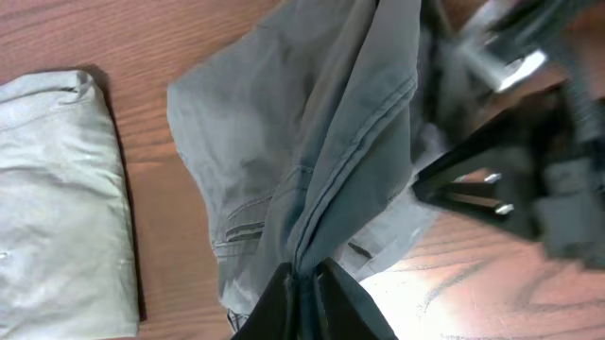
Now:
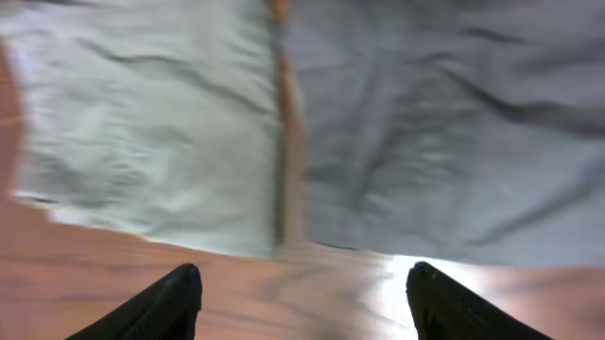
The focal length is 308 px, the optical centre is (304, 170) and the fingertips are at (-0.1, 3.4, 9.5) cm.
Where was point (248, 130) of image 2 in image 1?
[97, 215]
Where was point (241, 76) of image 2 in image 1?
[87, 171]
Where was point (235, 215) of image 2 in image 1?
[90, 297]
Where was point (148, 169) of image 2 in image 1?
[7, 270]
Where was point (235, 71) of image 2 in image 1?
[82, 168]
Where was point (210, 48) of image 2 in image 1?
[60, 153]
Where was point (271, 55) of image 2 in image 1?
[115, 151]
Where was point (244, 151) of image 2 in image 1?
[94, 234]
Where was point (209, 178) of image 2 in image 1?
[64, 267]
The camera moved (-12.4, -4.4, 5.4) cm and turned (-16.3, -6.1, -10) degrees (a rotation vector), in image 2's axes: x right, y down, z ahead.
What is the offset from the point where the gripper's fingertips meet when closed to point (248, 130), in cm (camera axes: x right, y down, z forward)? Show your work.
In image 1: (97, 215)
Lens distortion: small
With the camera's turn undone = (97, 215) rotated by (16.3, 6.1, 10) degrees = (142, 95)
Shift in x = 142 - 248 = -106 px
Pixels from centre = 142 - 304 = -162 px
Depth = (focal length · move right - pixels from centre · move ahead) / shift = (308 · (-12.4) - (-162) · 5.4) / (-106) = (-3819.2 - (-874.8)) / (-106) = -2944.4 / (-106) = 27.8 cm
Right of the camera = (x - centre x) · depth / focal length = (248 - 304) · 27.8 / 308 = -5.1 cm
Down from the camera = (y - centre y) · depth / focal length = (130 - 170) · 27.8 / 308 = -3.6 cm
From the fingertips = (right, down, depth) - fingertips = (-5.1, -3.6, 27.8) - (-0.1, 3.4, 9.5) = (-5.0, -7.0, 18.3) cm
Would closing now pinch that exact spot? no
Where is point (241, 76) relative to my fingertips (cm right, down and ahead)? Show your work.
In image 1: (87, 171)
Lens distortion: small
With the camera's turn undone = (87, 171) rotated by (16.3, 6.1, 10) degrees = (133, 49)
Shift in x = 133 - 241 = -108 px
Pixels from centre = 133 - 304 = -171 px
Depth = (focal length · move right - pixels from centre · move ahead) / shift = (308 · (-12.4) - (-171) · 5.4) / (-108) = (-3819.2 - (-923.4)) / (-108) = -2895.8 / (-108) = 26.8 cm
Right of the camera = (x - centre x) · depth / focal length = (241 - 304) · 26.8 / 308 = -5.5 cm
Down from the camera = (y - centre y) · depth / focal length = (76 - 170) · 26.8 / 308 = -8.2 cm
From the fingertips = (right, down, depth) - fingertips = (-5.5, -8.2, 26.8) - (-0.1, 3.4, 9.5) = (-5.4, -11.6, 17.3) cm
Would closing now pinch that exact spot? no
